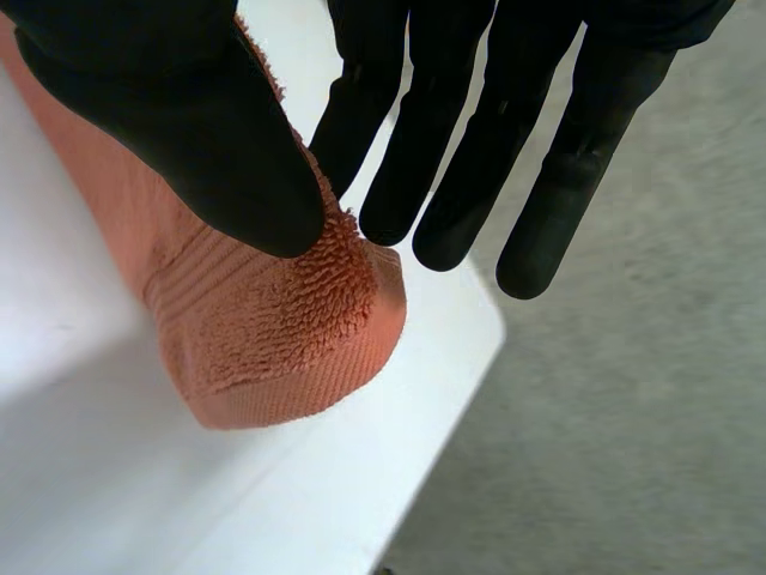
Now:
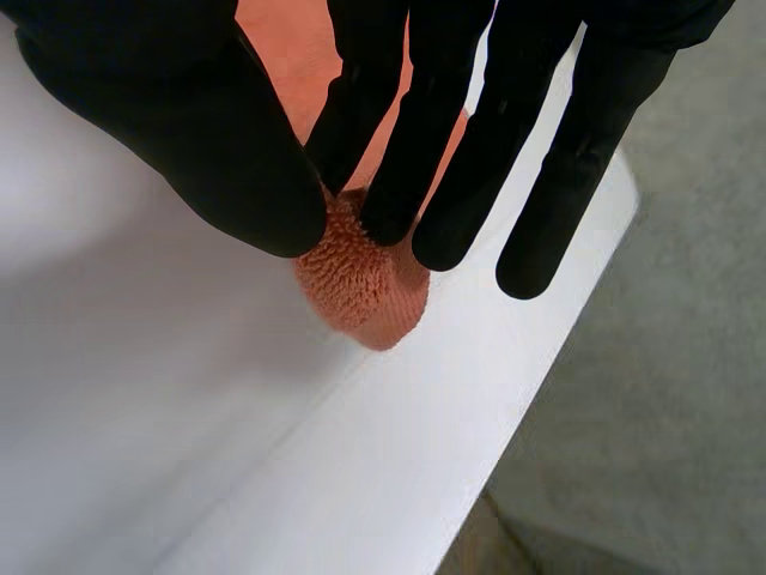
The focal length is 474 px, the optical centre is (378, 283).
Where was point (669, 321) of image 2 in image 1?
[545, 435]
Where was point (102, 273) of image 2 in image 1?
out of view
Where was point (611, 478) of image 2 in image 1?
out of view
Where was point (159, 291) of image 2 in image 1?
[17, 491]
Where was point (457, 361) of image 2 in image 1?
[311, 512]
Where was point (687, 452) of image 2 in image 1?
[578, 558]
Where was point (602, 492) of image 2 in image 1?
out of view
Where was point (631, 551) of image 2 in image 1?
out of view
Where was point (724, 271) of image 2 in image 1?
[581, 391]
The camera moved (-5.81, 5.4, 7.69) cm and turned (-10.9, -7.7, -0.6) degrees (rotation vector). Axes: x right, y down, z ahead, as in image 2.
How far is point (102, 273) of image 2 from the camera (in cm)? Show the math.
Same point in image 1: out of view, so can't triangulate
Depth ~ 19.8 cm
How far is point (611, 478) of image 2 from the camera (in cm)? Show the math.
Same point in image 1: out of view, so can't triangulate
Depth ~ 99.3 cm
